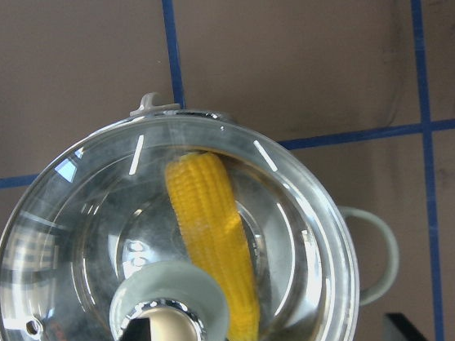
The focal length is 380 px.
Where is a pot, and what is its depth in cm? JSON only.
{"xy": [120, 235], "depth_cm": 31.6}
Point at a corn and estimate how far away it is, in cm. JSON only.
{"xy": [198, 183], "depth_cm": 27.9}
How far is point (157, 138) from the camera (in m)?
0.25
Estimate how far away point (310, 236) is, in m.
0.27
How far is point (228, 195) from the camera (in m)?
0.29
